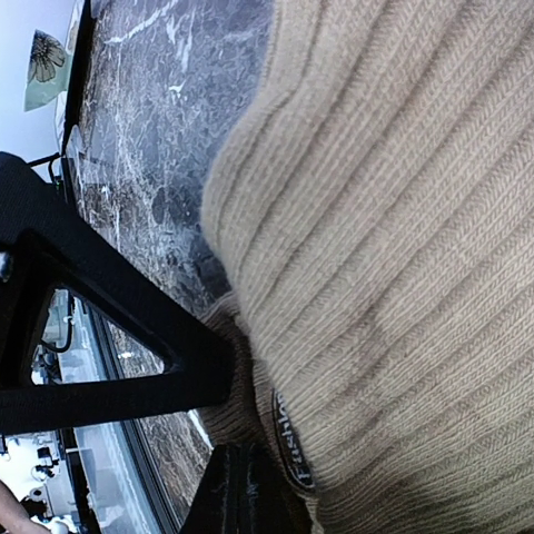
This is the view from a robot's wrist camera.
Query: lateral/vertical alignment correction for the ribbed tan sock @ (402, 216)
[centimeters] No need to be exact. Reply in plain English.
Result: Approximately 2 cm to the right and 7 cm up.
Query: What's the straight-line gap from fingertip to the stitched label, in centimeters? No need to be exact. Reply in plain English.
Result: About 2 cm from the stitched label.
